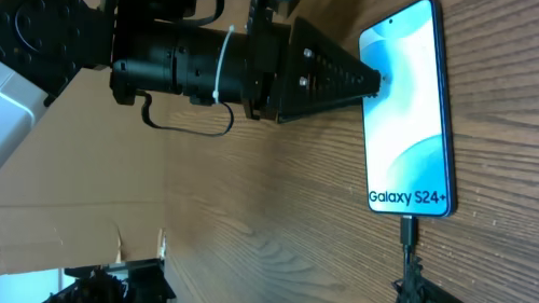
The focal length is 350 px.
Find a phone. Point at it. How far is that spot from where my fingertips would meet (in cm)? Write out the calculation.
Where the fingertips would meet: pixel (261, 289), depth ≈ 9.5 cm
Phone: pixel (408, 135), depth ≈ 26.5 cm
Ahead = object depth - fingertip depth = 26.5 - 9.5 = 17.0 cm
Right of the fingertips ≈ 11.1 cm
Down from the fingertips ≈ -5.5 cm
Distance = sqrt(ahead^2 + right^2 + down^2) = sqrt(17.0^2 + 11.1^2 + (-5.5)^2) = 21.0 cm
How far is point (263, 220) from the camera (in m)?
0.47
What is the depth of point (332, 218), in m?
0.35
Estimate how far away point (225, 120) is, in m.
0.57
